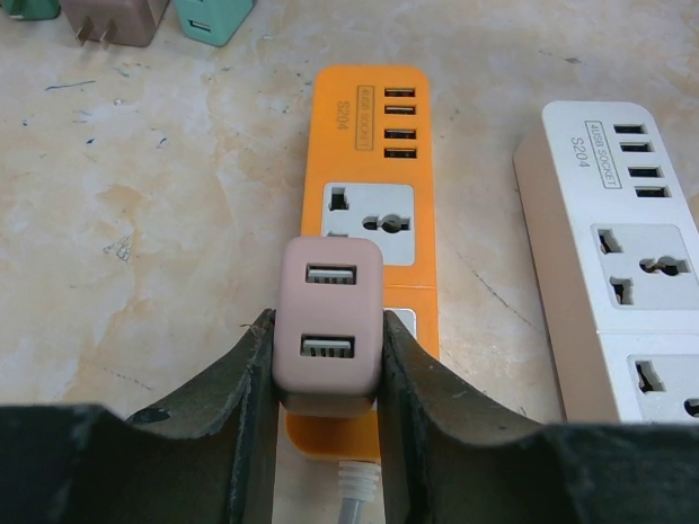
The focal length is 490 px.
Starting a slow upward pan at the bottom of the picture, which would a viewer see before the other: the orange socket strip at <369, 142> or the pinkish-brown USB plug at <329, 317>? The pinkish-brown USB plug.
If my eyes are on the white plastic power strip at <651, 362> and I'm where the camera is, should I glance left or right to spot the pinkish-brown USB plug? Left.
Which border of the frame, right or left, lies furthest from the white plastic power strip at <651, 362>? Left.
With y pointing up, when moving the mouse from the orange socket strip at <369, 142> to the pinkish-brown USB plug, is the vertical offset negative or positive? Negative.
